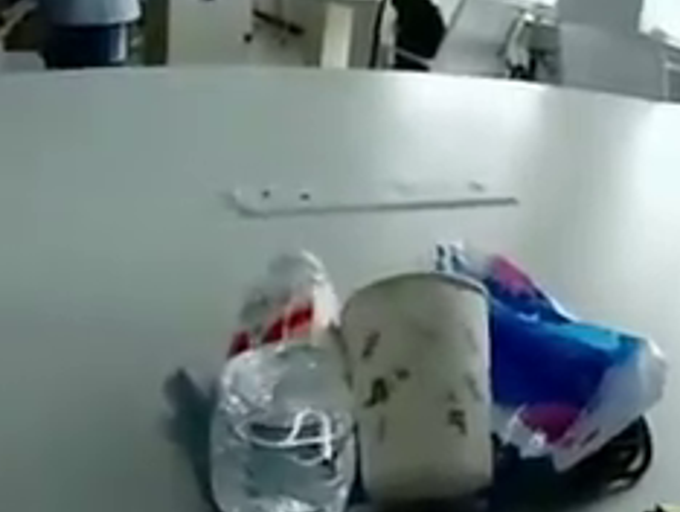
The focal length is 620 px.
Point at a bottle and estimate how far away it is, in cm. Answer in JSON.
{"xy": [280, 455], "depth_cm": 23.2}
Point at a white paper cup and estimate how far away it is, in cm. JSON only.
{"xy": [417, 344], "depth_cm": 23.6}
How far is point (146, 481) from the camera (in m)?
0.258
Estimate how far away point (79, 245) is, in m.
0.439
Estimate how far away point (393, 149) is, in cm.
69.7
